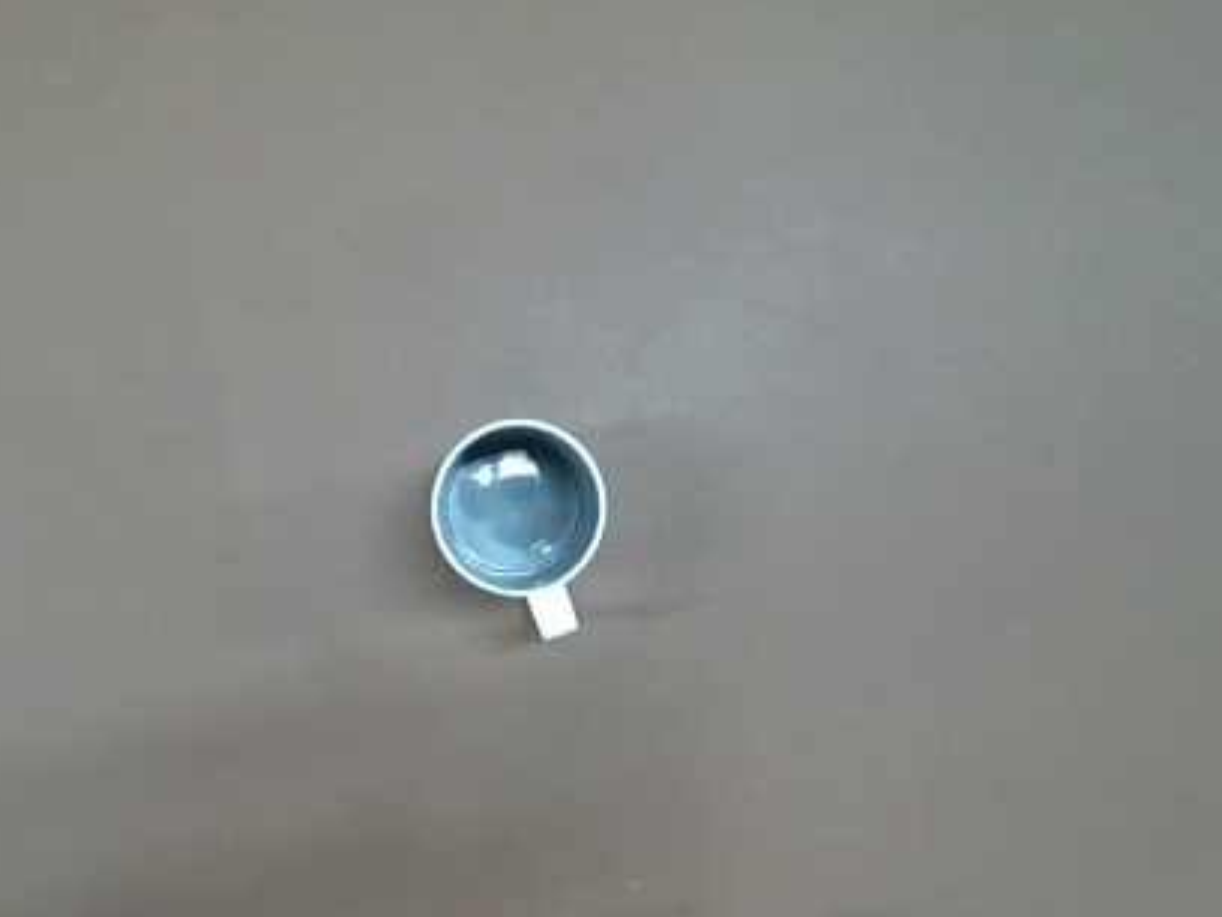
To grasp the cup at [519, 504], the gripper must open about 0.092 m.
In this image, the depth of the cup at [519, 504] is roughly 0.624 m.
